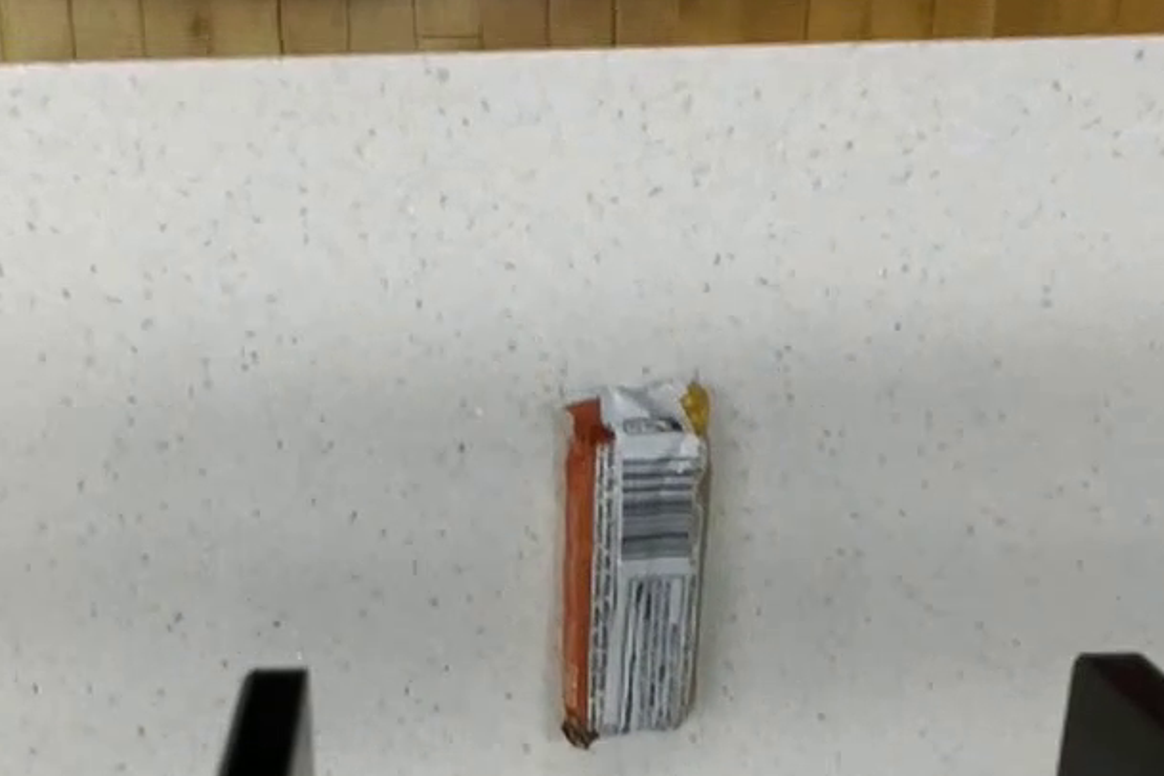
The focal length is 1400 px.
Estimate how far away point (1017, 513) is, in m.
0.468
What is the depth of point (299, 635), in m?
0.454
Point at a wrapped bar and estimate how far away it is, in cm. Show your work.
Location: (639, 555)
Edge pixels: (629, 732), (637, 388)
Size in pixels = sqrt((637 - 629)**2 + (732 - 388)**2) = 344 px
Real size ~ 10.9 cm
Distance = focal length * real size / size in pixels = 1400 * 10.9 / 344 = 44.4 cm
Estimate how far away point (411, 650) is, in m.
0.461
